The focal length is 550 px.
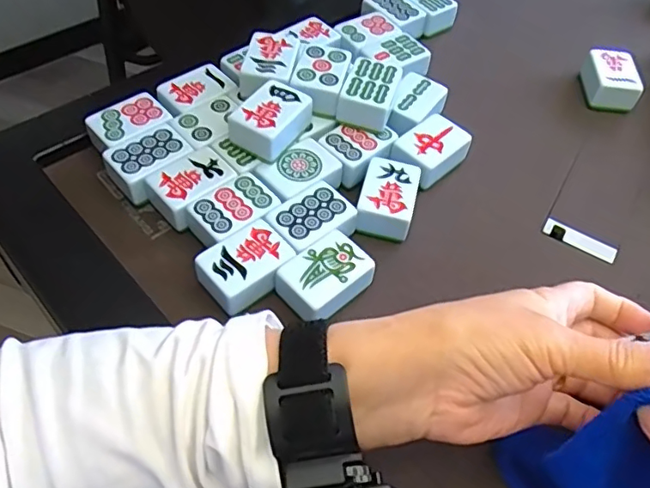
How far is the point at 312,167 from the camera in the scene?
38.4 cm

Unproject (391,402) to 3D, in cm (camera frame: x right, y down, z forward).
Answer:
(2.8, 6.6, 23.1)

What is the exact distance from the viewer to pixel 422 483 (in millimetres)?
289

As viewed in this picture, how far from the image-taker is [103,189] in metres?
0.39

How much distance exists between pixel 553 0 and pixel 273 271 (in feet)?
1.54

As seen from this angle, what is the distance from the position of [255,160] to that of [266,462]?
0.21 metres

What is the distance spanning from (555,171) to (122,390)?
353mm

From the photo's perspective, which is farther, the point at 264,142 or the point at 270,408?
the point at 264,142

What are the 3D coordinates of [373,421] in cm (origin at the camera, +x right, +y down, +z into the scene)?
(2.1, 7.6, 23.5)

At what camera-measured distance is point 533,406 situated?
26.7cm

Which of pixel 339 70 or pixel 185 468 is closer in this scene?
pixel 185 468

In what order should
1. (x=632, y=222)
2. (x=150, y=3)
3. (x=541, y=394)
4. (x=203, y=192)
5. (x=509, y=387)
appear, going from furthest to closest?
(x=150, y=3)
(x=632, y=222)
(x=203, y=192)
(x=541, y=394)
(x=509, y=387)

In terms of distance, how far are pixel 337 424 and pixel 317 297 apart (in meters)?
0.11

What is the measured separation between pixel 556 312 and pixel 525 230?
157 millimetres

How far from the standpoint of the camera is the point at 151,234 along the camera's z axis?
0.37 meters

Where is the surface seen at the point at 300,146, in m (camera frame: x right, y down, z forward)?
(-0.018, -0.070, 0.396)

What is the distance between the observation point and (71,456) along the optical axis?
22.5cm

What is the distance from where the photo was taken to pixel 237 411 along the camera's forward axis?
0.23 metres

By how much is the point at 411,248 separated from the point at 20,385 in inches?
9.80

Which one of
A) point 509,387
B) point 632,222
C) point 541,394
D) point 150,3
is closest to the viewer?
point 509,387

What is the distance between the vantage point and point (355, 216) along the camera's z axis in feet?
1.20

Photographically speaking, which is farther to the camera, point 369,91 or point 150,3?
point 150,3

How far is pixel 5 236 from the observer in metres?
0.38
